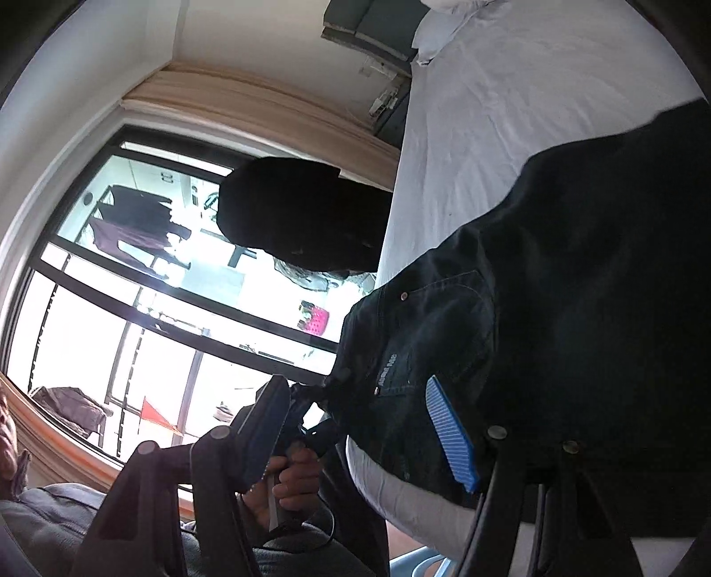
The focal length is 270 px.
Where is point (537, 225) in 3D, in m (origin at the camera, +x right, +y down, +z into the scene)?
(0.131, -0.058, 0.157)

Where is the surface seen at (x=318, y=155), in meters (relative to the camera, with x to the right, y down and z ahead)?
(-0.212, -0.890, 1.420)

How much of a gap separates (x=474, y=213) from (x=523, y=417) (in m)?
0.21

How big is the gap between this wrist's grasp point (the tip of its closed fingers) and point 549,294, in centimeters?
13.0

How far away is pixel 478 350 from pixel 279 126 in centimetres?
171.6

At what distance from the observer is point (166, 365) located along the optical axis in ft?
6.85

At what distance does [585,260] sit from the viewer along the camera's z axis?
4.60 inches

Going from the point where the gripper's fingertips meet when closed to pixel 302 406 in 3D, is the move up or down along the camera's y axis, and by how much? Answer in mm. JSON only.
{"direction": "down", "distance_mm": 103}

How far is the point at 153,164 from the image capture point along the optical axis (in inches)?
45.90

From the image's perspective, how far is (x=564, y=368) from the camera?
115mm

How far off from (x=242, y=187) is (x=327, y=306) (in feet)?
5.89

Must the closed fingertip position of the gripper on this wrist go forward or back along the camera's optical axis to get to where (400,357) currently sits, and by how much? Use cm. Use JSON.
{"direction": "forward", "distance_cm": 15.1}

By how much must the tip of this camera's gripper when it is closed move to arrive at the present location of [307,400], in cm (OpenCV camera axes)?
(-6.7, 9.5, 22.9)

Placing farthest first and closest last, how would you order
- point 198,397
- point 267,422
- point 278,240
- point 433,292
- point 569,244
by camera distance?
1. point 198,397
2. point 278,240
3. point 433,292
4. point 569,244
5. point 267,422

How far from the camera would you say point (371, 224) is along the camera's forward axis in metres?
1.05

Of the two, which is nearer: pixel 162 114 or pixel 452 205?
pixel 452 205

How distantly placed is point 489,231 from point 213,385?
2.66 m

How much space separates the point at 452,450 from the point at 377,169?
172.2cm

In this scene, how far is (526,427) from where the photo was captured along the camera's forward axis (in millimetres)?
123

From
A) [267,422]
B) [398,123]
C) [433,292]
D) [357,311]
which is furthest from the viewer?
[398,123]

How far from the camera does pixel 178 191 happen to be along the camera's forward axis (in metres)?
1.83

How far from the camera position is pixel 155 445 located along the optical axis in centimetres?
6.5

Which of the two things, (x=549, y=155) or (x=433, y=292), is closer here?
(x=549, y=155)

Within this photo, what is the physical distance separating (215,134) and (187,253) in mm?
977

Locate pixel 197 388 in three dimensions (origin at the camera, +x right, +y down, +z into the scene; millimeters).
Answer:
(-1501, 787, 2196)

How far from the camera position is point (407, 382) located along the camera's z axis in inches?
9.55

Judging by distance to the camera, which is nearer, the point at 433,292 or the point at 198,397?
the point at 433,292
